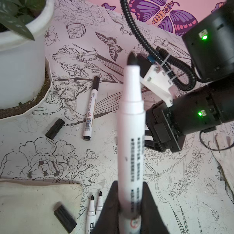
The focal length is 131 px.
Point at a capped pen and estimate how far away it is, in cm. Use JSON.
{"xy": [91, 107], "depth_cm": 26.5}
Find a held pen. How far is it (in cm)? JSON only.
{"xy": [130, 131], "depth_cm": 5.7}
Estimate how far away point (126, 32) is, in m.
0.43
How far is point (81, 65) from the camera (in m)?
0.31
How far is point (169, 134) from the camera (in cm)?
18.2
